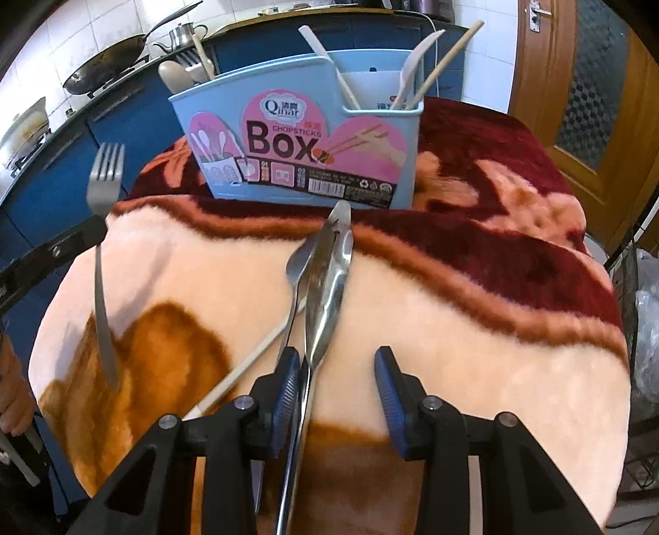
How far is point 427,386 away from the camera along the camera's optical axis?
0.355ft

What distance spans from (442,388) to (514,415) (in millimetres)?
47

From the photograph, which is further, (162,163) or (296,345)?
(162,163)

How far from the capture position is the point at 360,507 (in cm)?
7.7

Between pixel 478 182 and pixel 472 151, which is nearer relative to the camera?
pixel 478 182

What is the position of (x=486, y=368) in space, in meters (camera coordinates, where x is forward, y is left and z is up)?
(0.107, -0.079, -0.049)

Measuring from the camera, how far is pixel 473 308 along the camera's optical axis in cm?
12.8

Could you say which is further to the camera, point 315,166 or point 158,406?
point 315,166

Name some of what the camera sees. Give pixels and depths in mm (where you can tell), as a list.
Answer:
- metal fork [103, 195]
- light blue utensil box [307, 127]: 148 mm
- wooden chopstick [252, 358]: 128 mm

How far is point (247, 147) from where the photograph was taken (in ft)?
0.56

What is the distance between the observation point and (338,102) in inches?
5.13

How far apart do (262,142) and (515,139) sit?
0.32 metres

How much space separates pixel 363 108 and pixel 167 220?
0.20 meters

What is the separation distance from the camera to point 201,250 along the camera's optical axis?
182mm

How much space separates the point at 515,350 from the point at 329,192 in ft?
0.52

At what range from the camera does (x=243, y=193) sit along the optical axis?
0.699 feet

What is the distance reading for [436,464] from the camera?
4.9 centimetres

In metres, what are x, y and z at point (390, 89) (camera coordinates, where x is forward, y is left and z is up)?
(0.160, -0.044, 0.135)
